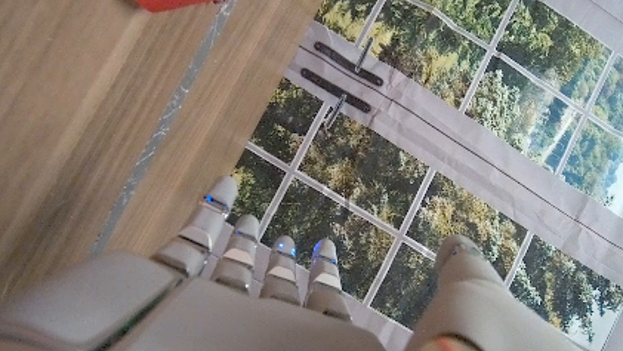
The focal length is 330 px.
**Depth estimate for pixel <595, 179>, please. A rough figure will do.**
Around 54 cm.

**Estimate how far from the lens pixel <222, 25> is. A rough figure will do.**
Roughly 29 cm from the viewpoint.

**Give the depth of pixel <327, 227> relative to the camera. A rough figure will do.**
Approximately 52 cm.

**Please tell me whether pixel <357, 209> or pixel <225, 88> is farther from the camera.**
Pixel <357, 209>, by depth.

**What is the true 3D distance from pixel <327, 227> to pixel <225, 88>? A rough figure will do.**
25 cm

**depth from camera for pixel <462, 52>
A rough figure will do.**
57 cm or so.

